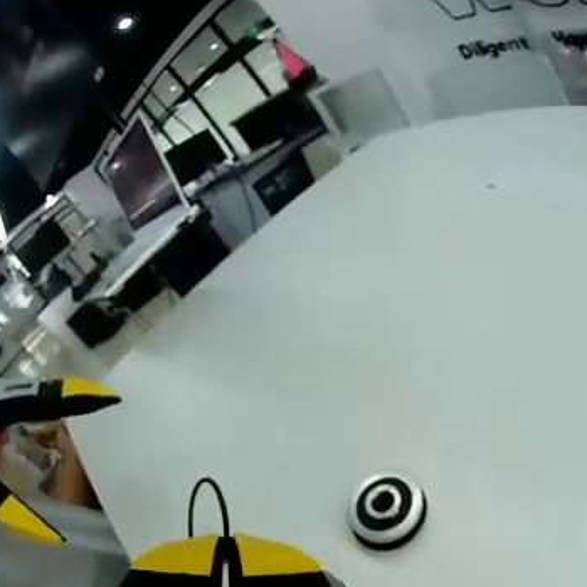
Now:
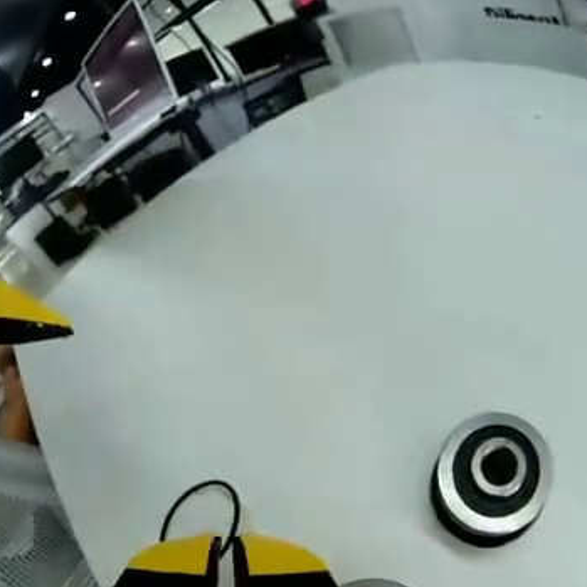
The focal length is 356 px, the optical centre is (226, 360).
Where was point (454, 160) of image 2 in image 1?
[415, 255]
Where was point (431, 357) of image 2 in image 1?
[370, 432]
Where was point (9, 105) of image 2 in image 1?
[31, 191]
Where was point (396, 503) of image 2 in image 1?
[341, 526]
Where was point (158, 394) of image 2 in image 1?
[195, 469]
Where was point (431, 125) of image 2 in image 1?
[403, 215]
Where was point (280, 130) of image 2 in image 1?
[285, 225]
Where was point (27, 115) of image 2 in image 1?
[49, 198]
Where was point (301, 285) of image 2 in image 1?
[291, 386]
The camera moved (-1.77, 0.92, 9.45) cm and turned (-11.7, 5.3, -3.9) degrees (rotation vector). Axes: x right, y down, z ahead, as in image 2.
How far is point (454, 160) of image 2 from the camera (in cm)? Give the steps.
In image 1: (415, 255)
Lens distortion: too large to triangulate
Depth ≈ 22.9 cm
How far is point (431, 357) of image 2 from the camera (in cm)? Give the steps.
In image 1: (370, 432)
Lens distortion: too large to triangulate
Depth ≈ 14.0 cm
